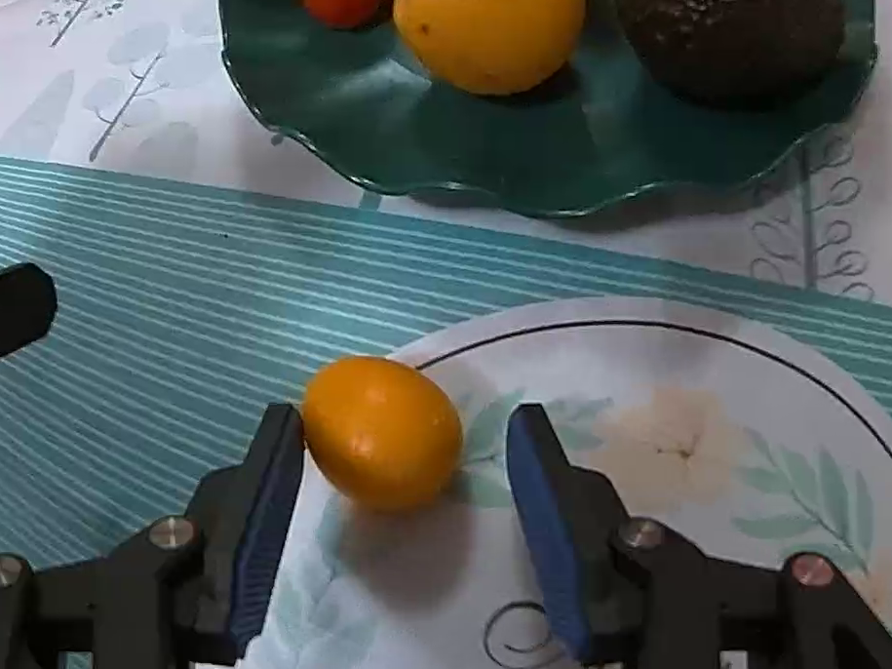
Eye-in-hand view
Query: Tapping the white flowered plate @ 743,452 on its right edge sends it which way, toward the centre or away from the centre of the image?
Result: toward the centre
Query: Would the part of the white flowered plate @ 743,452 survive a crop that discards the right half of the image?
Result: no
